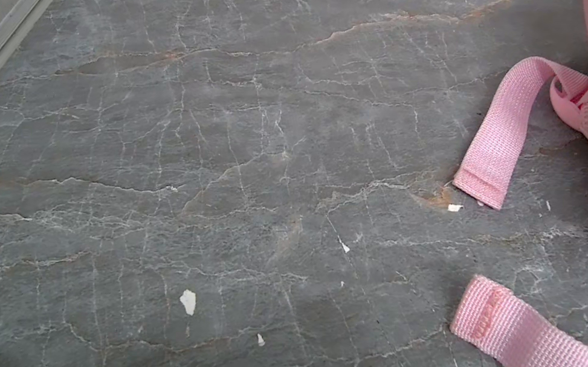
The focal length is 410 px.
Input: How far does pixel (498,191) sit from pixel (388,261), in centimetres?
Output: Estimated: 6.7 cm.
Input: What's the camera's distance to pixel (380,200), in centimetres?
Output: It's roughly 19.6 cm from the lens.
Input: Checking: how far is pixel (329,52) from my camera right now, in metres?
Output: Approximately 0.266 m.
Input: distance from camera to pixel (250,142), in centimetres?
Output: Roughly 22.0 cm from the viewpoint.
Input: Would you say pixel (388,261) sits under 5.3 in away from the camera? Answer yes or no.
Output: no
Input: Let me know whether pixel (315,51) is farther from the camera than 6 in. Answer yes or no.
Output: yes
